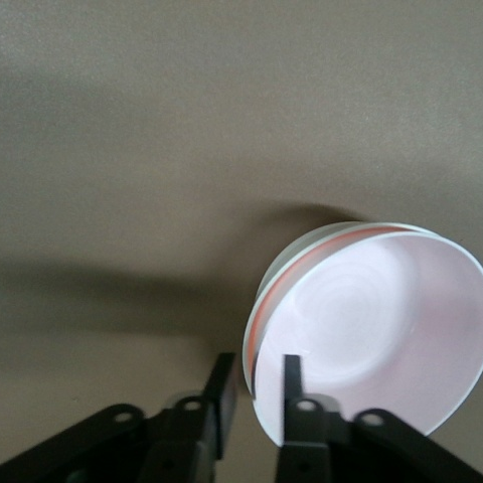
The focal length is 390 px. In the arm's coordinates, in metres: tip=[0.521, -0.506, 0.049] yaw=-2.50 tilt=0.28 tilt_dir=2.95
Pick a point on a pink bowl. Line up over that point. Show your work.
Pink bowl: at (382, 331)
Spot straight below the gripper: (257, 384)
Offset right in the image ≈ 0.075 m
Offset up in the image ≈ -0.002 m
Image right, in the arm's axes = (cos(yaw), sin(yaw)) = (cos(-2.50), sin(-2.50)) = (-0.801, -0.598)
Image up, in the arm's axes = (-sin(yaw), cos(yaw)) = (0.598, -0.801)
Move = offset right × image right + offset up × image up = 0.075 × (-0.801, -0.598) + (-0.002) × (0.598, -0.801) = (-0.061, -0.043) m
Goal = tip + move = (0.521, -0.506) + (-0.061, -0.043) = (0.460, -0.549) m
Distance to move = √((-0.061)² + (-0.043)²) = 0.075 m
Already lined up (within 0.02 m)? 0.075 ≥ 0.02, so no
